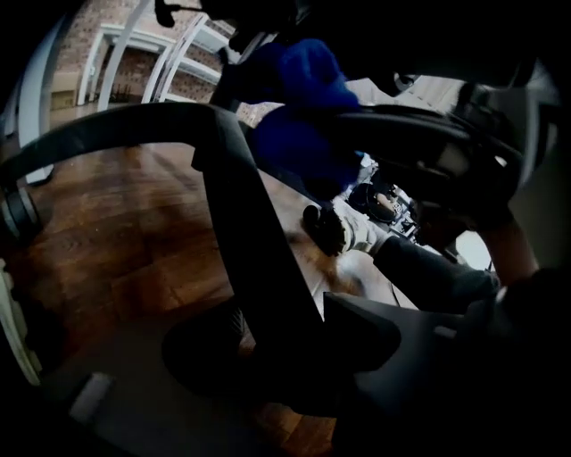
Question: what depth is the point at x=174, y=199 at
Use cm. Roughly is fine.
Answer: 21 cm.

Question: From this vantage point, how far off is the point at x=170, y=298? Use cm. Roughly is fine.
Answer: 11 cm.

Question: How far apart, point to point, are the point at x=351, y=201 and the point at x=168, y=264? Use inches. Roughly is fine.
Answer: 62 in.

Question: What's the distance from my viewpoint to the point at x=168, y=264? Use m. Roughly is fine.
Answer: 0.13 m.

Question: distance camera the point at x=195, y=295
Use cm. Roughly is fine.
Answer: 13 cm.

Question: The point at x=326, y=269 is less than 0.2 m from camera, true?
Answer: No.

